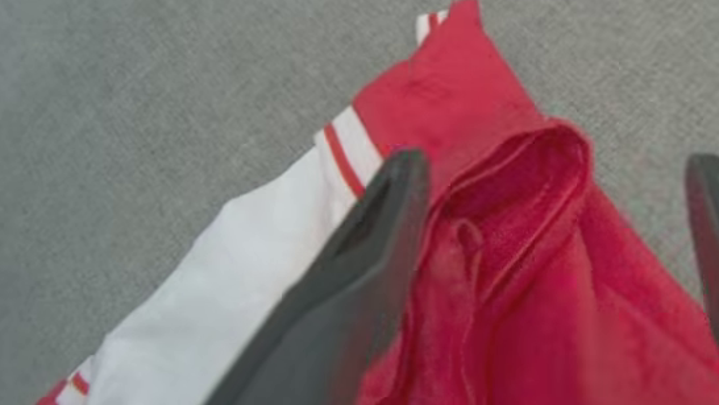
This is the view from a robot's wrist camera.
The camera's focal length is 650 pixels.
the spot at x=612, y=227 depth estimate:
6.5 inches.
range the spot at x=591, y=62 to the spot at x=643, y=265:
3.0 inches.
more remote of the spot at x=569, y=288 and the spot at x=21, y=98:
The spot at x=21, y=98.
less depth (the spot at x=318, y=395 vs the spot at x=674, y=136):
The spot at x=318, y=395.
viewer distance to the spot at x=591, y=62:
8.0 inches.
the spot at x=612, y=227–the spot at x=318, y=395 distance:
4.5 inches.
